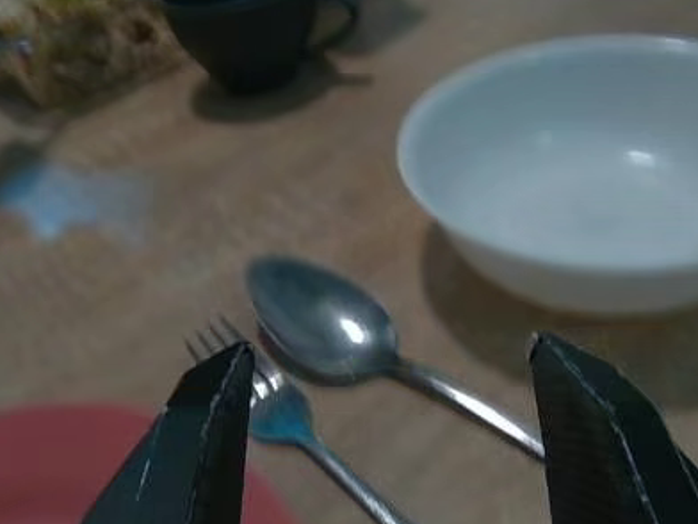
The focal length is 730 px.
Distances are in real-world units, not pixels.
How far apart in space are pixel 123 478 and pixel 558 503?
0.180ft

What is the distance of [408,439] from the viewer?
238 mm

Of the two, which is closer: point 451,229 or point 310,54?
point 451,229

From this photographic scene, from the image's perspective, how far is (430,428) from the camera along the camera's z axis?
0.786ft

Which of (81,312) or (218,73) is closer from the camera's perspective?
(81,312)

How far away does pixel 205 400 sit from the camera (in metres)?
0.09

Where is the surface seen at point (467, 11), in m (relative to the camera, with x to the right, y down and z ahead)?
(0.081, -0.171, 0.501)

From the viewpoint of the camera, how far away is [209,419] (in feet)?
0.28

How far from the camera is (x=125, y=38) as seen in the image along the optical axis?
489mm

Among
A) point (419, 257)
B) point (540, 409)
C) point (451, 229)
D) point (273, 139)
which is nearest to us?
point (540, 409)

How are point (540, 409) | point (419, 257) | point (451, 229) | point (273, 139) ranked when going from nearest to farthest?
point (540, 409) → point (451, 229) → point (419, 257) → point (273, 139)

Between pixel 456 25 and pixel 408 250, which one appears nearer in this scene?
pixel 408 250

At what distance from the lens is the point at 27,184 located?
0.41m

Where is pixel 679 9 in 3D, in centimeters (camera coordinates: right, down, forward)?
(20.3, -15.5, 45.3)

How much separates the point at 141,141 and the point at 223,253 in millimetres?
136

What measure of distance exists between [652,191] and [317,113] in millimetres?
194

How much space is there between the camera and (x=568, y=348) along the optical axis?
0.10 meters

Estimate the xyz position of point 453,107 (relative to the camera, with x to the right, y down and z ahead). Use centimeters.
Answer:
(4.4, -6.5, 31.0)

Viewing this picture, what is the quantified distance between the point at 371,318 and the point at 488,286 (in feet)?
0.17

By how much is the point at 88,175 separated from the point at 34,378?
15.7cm

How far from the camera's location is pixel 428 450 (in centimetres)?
23.4

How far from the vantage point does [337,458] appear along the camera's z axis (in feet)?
0.77

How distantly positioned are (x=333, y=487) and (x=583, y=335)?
10.4cm
